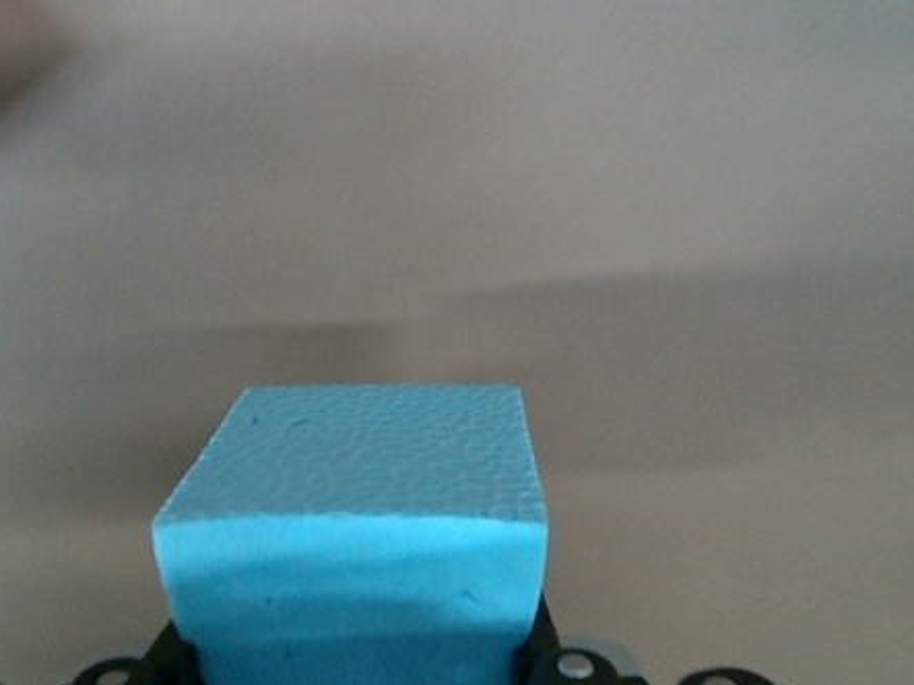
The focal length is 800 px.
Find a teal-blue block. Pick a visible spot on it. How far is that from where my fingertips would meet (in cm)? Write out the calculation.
Where the fingertips would meet: at (371, 591), depth ≈ 16.4 cm
Teal-blue block: at (351, 535), depth ≈ 11.2 cm
Ahead = object depth - fingertip depth = 11.2 - 16.4 = -5.2 cm
Right of the fingertips ≈ 0.1 cm
Down from the fingertips ≈ -2.7 cm
Distance = √(ahead² + right² + down²) = √((-5.2)² + 0.1² + (-2.7)²) = 5.9 cm
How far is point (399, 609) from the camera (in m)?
0.12
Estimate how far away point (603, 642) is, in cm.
28.2
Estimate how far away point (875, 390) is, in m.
0.24
